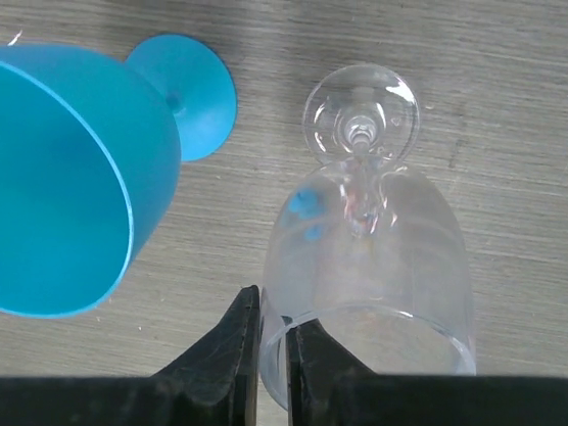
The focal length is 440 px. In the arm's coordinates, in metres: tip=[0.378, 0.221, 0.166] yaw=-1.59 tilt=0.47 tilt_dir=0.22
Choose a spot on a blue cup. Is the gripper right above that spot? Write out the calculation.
Blue cup: pixel (19, 142)
Where the gripper would land: (306, 178)
Error right in the picture ≈ -0.109 m
Error up in the picture ≈ 0.042 m
Picture right, in the arm's axes = (cos(yaw), sin(yaw)) = (cos(-1.59), sin(-1.59)) = (-0.019, -1.000)
Picture up, in the arm's axes = (-sin(yaw), cos(yaw)) = (1.000, -0.019)
Move = error right × picture right + error up × picture up = -0.109 × (-0.019, -1.000) + 0.042 × (1.000, -0.019) = (0.044, 0.108) m
Target = tip + move = (0.378, 0.221) + (0.044, 0.108) = (0.422, 0.329) m
Distance to move = √(0.044² + 0.108²) = 0.117 m
Lined up (within 0.02 m)? 0.117 ≥ 0.02, so no
